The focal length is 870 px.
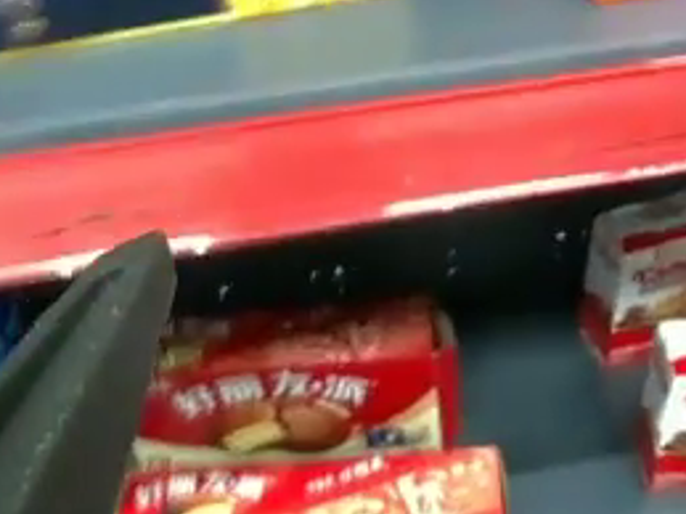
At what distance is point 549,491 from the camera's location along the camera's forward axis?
64.1cm

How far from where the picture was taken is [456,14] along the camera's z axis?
0.321 metres

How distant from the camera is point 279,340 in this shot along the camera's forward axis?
2.062ft

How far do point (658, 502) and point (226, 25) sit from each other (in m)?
0.485

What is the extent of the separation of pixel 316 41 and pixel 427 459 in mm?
302

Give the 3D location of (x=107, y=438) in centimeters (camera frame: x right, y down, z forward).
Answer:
(-2.6, 2.1, 10.2)

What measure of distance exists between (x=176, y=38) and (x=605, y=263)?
448 mm

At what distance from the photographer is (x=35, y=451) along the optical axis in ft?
0.285

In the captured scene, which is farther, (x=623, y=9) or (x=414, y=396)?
(x=414, y=396)

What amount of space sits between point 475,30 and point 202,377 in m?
0.378

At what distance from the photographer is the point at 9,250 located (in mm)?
290

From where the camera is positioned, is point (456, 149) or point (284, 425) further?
point (284, 425)

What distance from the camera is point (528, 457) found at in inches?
26.08

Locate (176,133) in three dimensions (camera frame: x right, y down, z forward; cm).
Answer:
(-5.2, -3.9, 28.4)

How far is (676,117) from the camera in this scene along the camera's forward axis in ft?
0.964

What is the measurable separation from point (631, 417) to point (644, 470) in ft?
0.173

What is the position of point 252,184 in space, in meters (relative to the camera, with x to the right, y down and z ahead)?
(-0.028, -0.024, 0.290)

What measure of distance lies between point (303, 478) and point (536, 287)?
0.342 metres

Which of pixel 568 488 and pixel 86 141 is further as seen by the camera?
pixel 568 488

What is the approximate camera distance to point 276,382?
62.3 centimetres

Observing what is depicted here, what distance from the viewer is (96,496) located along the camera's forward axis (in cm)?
9.9
